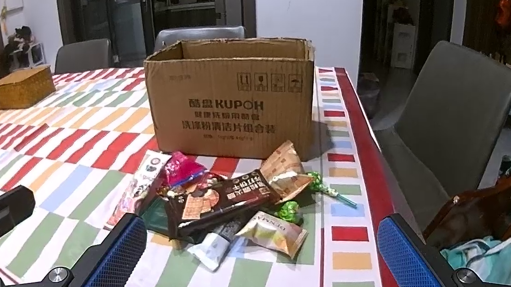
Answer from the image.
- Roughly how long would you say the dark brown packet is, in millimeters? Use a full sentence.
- The estimated length of the dark brown packet is 118 mm.
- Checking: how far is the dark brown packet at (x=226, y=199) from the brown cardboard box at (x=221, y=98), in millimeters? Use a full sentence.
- Taking depth into account, the dark brown packet at (x=226, y=199) and the brown cardboard box at (x=221, y=98) are 139 mm apart.
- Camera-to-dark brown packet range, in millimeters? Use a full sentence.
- The z-distance from the camera to the dark brown packet is 292 mm.
